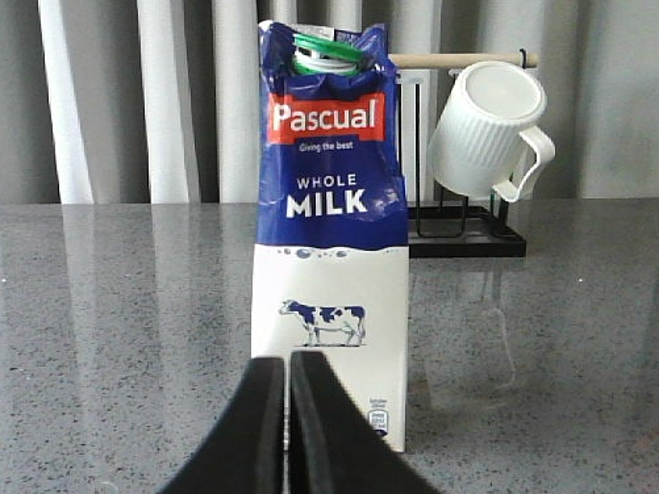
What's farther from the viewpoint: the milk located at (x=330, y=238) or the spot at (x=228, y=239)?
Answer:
The spot at (x=228, y=239) is the farther one.
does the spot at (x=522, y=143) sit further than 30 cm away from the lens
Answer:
yep
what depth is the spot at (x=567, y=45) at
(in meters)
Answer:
About 0.761 m.
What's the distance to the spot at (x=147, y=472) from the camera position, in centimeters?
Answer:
Roughly 30.3 cm from the viewpoint.
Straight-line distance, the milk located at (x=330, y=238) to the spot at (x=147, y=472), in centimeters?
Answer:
14.2 cm
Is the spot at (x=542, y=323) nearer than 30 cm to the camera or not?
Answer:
nope
